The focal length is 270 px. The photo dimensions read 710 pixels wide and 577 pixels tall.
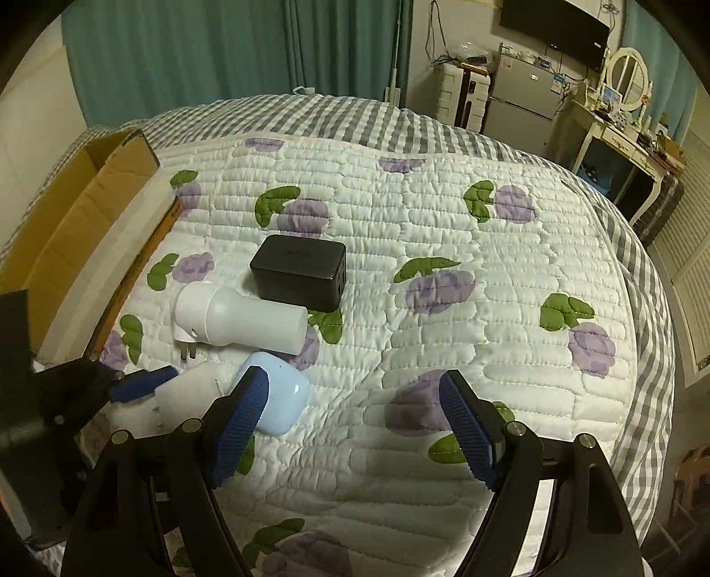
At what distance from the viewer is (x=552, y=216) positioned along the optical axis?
0.20m

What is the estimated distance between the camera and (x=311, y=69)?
1.52 meters

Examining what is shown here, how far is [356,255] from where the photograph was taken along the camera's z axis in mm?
227

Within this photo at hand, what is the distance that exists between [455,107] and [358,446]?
1.63 metres

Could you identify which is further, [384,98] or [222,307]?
[384,98]

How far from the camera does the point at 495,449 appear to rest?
0.211 feet

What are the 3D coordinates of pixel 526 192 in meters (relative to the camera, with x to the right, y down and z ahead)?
(0.165, -0.101, 0.212)

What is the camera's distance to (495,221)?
21.1cm

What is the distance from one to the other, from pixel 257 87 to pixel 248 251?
1807 millimetres

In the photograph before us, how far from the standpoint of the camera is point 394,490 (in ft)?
0.34

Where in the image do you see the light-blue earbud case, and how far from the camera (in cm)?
[284, 399], 15.6 cm

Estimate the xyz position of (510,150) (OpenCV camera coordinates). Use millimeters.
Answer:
(221, -210, 304)

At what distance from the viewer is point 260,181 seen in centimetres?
23.3

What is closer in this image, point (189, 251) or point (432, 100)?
point (189, 251)

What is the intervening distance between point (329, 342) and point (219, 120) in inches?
13.80

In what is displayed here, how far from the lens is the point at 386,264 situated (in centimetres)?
22.2

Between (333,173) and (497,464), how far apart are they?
0.804ft

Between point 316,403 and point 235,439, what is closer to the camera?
point 235,439
